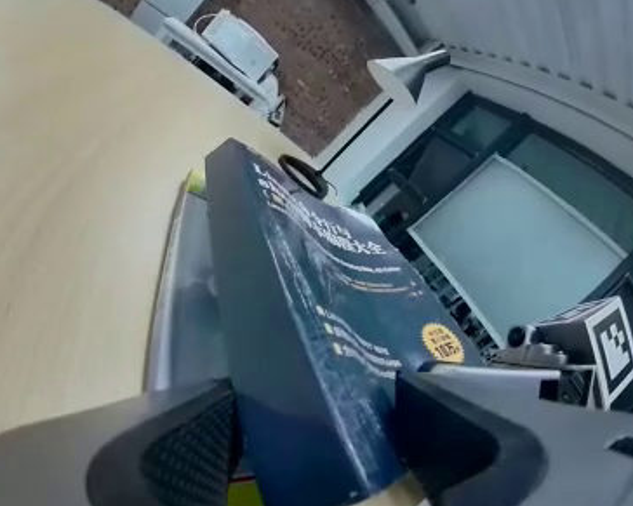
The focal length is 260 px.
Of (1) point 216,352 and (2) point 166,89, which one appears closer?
(1) point 216,352

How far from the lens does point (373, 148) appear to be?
315.4cm

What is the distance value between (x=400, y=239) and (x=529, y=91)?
2.017m

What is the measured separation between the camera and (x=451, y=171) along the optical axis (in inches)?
104.97

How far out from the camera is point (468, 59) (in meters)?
2.437

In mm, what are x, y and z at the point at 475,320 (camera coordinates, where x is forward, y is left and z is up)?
(1994, -1351, -585)

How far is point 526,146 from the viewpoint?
2.192 m

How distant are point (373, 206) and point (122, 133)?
3.380 metres

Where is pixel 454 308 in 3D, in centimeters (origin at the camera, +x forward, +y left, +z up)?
(217.1, -124.1, -50.7)

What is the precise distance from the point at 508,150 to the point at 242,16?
345.5 cm

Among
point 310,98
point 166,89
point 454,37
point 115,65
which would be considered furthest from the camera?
point 310,98

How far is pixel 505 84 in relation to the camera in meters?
2.069

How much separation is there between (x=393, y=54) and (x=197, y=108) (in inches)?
160.18

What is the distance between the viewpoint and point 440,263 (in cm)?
236.8

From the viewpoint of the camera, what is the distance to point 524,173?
2.027 metres

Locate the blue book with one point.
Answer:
[299, 326]

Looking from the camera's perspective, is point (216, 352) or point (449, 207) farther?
point (449, 207)

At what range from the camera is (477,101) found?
2.697 meters
